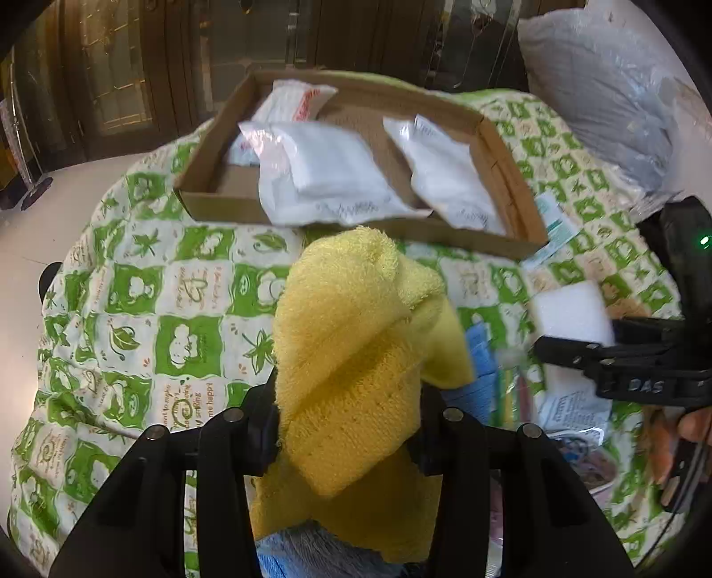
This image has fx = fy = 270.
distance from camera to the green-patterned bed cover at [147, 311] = 14 cm
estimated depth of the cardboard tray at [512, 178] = 23 cm
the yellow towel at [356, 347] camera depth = 8 cm
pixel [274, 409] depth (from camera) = 8 cm
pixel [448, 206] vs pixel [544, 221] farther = pixel [544, 221]
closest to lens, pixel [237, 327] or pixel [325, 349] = pixel [325, 349]
